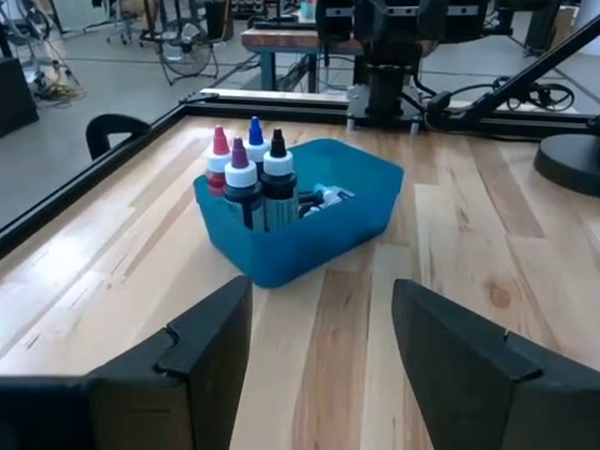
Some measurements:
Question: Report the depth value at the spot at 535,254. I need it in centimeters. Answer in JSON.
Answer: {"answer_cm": 40.3}

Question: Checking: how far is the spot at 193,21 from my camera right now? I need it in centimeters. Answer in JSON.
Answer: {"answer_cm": 398.9}

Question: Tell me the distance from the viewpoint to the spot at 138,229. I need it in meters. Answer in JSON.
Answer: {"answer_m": 0.439}

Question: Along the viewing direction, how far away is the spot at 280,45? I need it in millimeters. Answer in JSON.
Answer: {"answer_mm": 1607}

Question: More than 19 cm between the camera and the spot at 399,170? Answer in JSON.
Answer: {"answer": true}

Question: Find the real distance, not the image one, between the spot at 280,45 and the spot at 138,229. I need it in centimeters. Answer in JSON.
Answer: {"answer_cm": 137.4}

